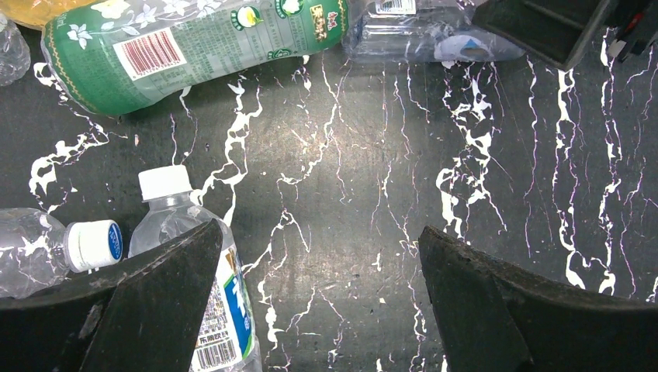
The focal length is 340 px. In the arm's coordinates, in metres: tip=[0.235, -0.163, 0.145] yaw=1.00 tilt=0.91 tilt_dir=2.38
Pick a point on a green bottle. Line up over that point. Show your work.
Green bottle: at (131, 49)
Spot straight below the gripper: (283, 214)
Error right in the picture ≈ -0.095 m
Error up in the picture ≈ 0.098 m
Picture right, in the arm's axes = (cos(yaw), sin(yaw)) = (cos(1.00), sin(1.00)) = (0.540, 0.841)
Picture up, in the arm's axes = (-sin(yaw), cos(yaw)) = (-0.841, 0.540)
Move = error right * picture right + error up * picture up = -0.095 * (0.540, 0.841) + 0.098 * (-0.841, 0.540) = (-0.134, -0.027) m
Target = tip + move = (0.235, -0.163) + (-0.134, -0.027) = (0.101, -0.190) m
Length of the move = sqrt((-0.134)^2 + (-0.027)^2) = 0.137 m
Lined up already (within 0.02 m)? 0.137 >= 0.02, so no
